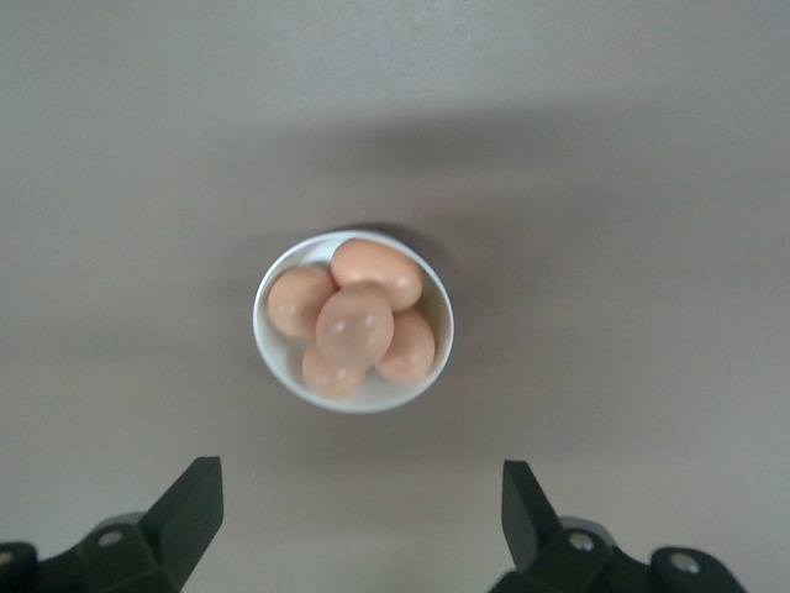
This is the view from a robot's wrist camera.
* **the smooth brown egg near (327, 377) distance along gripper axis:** 0.129 metres
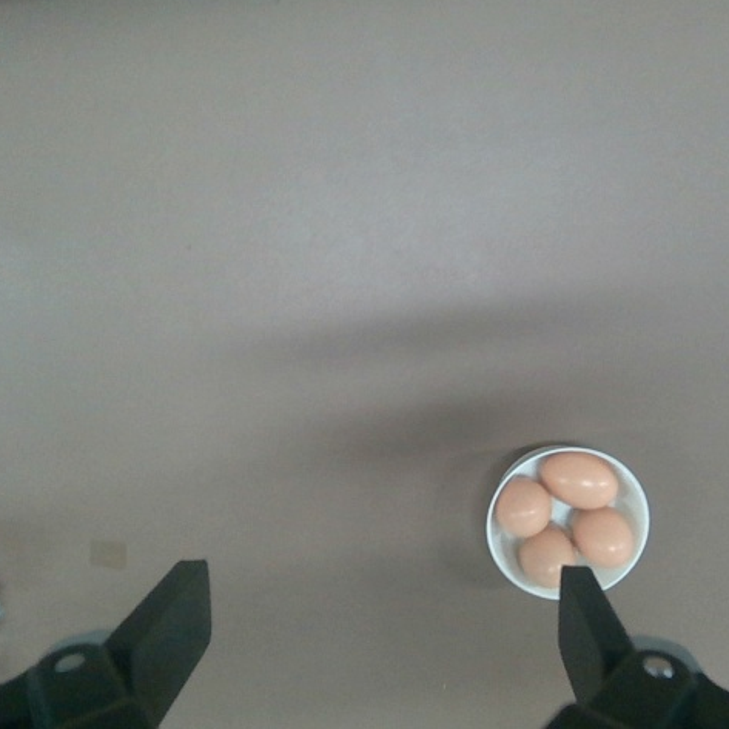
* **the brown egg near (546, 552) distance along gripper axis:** 0.265 metres
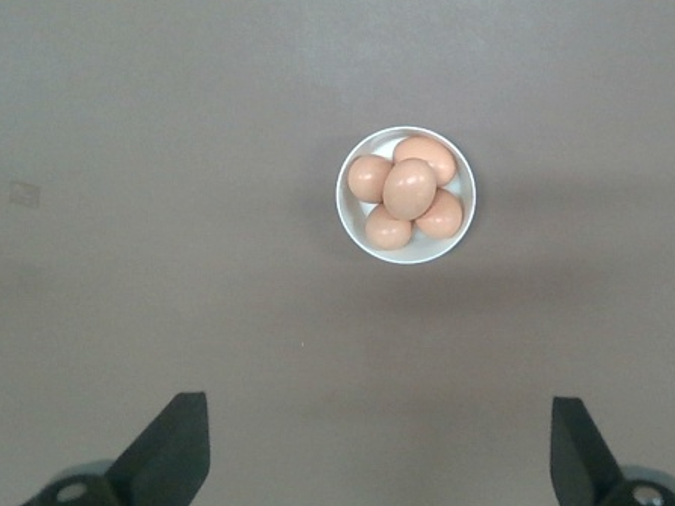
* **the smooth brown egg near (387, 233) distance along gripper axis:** 0.336 metres
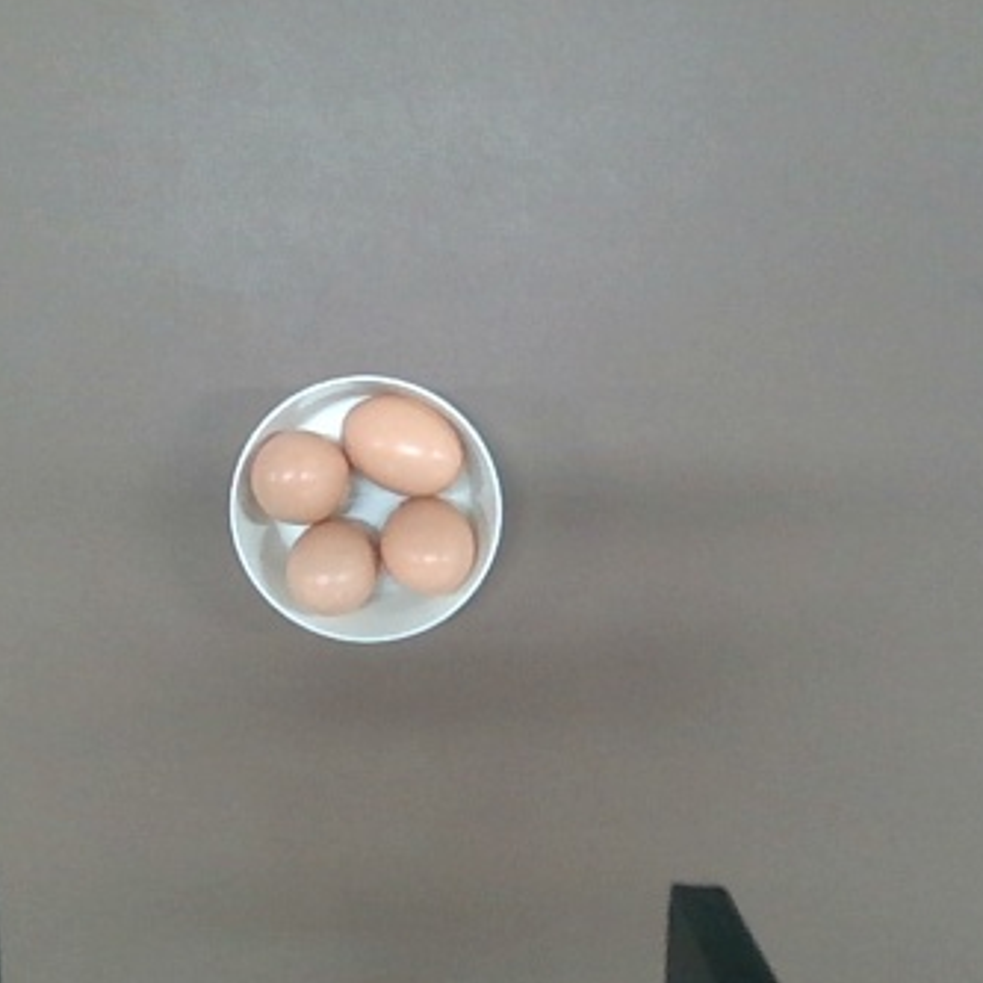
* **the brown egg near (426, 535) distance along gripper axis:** 0.343 metres
